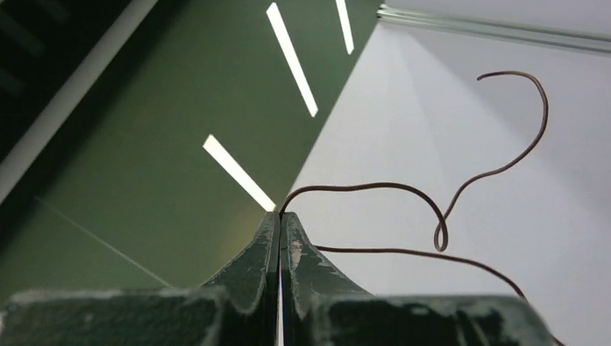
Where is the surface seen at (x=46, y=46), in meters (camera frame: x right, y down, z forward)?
(-0.921, -0.450, 1.289)

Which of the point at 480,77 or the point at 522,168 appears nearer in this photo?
the point at 522,168

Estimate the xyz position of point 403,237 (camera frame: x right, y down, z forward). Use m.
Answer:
(0.184, 0.122, 0.726)

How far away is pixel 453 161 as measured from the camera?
2.498 feet

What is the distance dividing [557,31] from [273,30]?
880 mm

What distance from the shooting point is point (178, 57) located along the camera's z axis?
1435 mm

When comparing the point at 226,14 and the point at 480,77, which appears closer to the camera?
the point at 480,77

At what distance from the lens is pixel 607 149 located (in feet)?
2.270

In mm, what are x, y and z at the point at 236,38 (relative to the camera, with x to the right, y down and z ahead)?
(-259, -499, 1391)

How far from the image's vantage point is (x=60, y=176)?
4.283 ft

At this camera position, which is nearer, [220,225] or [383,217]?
[383,217]

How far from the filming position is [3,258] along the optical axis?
4.013ft

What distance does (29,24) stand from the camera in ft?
3.996

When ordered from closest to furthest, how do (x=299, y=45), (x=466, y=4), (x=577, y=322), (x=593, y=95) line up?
(x=577, y=322), (x=593, y=95), (x=466, y=4), (x=299, y=45)

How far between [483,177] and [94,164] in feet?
4.017

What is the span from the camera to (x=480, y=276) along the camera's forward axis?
2.176 ft

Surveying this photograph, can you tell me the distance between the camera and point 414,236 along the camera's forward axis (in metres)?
0.720

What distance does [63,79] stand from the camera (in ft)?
4.488

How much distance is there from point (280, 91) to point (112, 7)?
2.693 feet

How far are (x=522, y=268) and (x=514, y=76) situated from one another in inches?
15.59

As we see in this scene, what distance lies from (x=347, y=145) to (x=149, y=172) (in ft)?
2.366

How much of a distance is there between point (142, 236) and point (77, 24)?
2.816 feet

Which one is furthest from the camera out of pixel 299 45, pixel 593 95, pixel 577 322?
pixel 299 45
